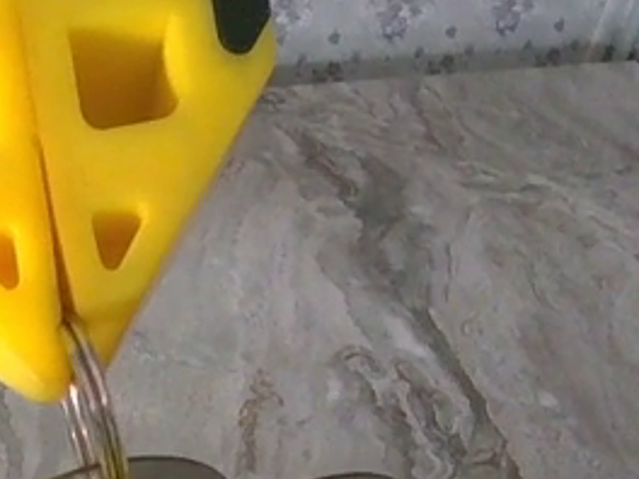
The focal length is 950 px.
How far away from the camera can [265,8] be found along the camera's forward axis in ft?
0.315

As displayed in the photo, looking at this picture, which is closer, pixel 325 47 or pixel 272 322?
pixel 272 322

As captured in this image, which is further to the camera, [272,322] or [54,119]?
[272,322]

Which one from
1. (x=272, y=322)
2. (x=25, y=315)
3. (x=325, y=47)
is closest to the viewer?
(x=25, y=315)

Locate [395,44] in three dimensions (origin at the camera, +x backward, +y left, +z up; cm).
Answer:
(-88.0, -6.4, 17.3)

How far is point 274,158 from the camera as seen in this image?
27.08 inches

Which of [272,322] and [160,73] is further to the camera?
[272,322]

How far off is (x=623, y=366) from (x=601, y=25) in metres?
0.496

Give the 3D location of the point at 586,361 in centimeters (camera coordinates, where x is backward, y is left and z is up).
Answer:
(-56.4, -14.7, -7.0)

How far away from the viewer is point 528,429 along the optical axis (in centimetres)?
51.0

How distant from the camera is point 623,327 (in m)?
0.595

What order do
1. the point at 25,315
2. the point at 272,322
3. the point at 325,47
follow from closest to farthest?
the point at 25,315
the point at 272,322
the point at 325,47

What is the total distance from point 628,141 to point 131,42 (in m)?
0.747

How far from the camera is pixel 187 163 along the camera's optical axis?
92 mm

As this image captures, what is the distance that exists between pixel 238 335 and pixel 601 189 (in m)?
0.326

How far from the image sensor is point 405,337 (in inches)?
21.74

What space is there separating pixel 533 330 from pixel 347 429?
0.150 meters

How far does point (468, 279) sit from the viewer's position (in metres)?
0.609

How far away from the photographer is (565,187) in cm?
72.1

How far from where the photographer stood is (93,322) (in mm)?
89

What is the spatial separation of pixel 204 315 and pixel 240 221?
98mm

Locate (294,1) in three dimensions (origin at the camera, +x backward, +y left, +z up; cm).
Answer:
(-80.8, 2.4, 19.8)

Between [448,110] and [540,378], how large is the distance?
304 millimetres
